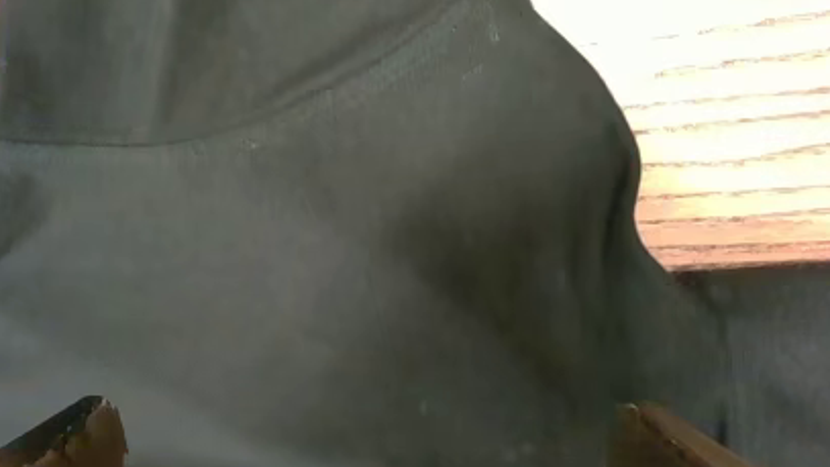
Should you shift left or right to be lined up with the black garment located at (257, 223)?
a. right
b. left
b
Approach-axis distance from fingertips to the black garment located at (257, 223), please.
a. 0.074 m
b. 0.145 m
b
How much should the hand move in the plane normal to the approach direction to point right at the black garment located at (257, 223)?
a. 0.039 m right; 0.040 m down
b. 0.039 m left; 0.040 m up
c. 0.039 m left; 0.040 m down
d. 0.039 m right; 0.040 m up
c
